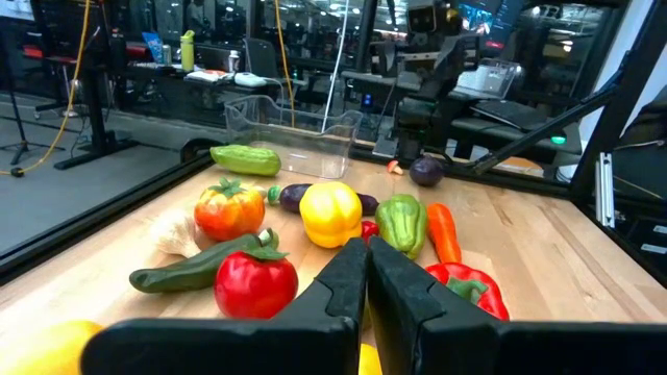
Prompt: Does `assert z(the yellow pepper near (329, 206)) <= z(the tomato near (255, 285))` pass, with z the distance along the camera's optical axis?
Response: No

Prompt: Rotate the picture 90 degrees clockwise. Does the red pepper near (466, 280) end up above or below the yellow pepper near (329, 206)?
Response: Below

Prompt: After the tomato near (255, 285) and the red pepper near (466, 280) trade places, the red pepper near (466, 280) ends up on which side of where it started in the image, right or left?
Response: Left

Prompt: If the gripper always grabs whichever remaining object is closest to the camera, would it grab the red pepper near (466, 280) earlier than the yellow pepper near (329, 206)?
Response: Yes

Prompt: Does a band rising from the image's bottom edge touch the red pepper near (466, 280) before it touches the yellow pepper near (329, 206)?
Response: Yes

